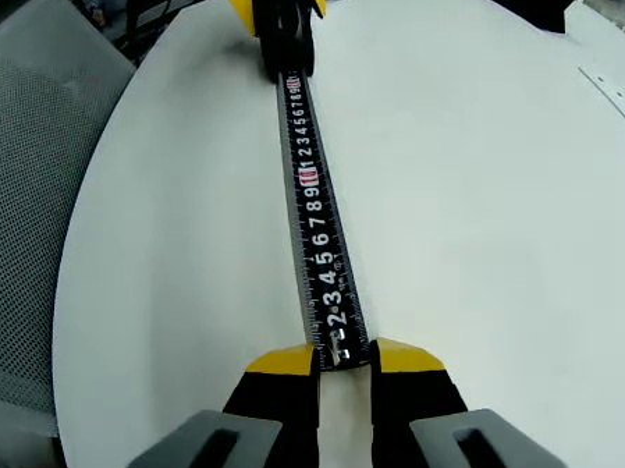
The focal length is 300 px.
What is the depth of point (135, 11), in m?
0.751
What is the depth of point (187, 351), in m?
0.125
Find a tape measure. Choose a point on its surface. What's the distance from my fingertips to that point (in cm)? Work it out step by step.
Where the fingertips would meet: at (346, 341), depth ≈ 12.5 cm
Tape measure: at (330, 301), depth ≈ 12.7 cm
Ahead = object depth - fingertip depth = 12.7 - 12.5 = 0.2 cm
Right of the fingertips ≈ -0.7 cm
Down from the fingertips ≈ -1.9 cm
Straight-line distance = sqrt(ahead^2 + right^2 + down^2) = sqrt(0.2^2 + (-0.7)^2 + (-1.9)^2) = 2.0 cm
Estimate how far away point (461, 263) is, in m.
0.142
